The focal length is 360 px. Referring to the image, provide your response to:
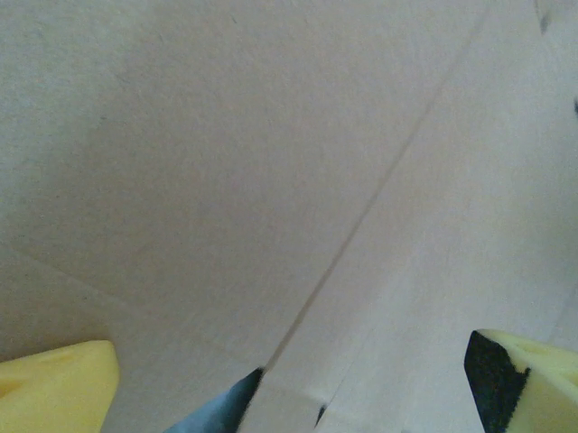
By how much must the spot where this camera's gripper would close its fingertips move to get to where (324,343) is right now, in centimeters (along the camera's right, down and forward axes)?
(1.4, 1.4, 4.2)

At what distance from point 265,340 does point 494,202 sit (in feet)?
0.429

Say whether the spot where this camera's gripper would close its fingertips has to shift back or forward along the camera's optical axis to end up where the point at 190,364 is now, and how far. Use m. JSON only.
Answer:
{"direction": "forward", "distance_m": 0.018}

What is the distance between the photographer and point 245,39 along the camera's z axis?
0.345 feet

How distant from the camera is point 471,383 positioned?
0.092m

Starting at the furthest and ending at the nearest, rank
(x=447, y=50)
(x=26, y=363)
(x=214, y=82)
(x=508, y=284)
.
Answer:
(x=508, y=284)
(x=447, y=50)
(x=214, y=82)
(x=26, y=363)

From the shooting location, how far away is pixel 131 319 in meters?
0.102

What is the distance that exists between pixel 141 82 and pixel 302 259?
0.074m

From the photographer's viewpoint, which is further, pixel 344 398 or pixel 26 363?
pixel 344 398

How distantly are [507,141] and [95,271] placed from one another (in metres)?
0.184

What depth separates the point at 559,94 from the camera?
18.6 cm

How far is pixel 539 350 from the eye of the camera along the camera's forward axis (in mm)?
77

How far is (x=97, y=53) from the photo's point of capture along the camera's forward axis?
8.8cm

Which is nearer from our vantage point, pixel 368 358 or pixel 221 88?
pixel 221 88

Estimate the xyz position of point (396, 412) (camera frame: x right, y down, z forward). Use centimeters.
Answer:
(5.1, 9.0, 16.1)

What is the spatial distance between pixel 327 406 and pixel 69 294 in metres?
0.104

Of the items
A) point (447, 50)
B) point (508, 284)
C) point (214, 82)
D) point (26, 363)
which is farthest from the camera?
point (508, 284)

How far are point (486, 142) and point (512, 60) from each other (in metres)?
0.040

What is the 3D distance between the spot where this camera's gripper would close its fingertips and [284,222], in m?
0.042

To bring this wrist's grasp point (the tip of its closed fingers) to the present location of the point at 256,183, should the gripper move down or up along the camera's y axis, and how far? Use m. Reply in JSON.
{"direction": "up", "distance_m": 0.045}

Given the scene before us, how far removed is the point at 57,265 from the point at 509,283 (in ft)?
0.679

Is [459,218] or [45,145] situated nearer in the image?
[45,145]

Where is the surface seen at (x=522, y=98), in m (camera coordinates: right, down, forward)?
(0.116, -0.058, 0.172)

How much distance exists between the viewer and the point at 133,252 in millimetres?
99

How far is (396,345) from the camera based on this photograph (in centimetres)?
15.5

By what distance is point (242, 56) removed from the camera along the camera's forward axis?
10.5 centimetres

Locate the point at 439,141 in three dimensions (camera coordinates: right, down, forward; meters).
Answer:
(0.065, -0.032, 0.149)
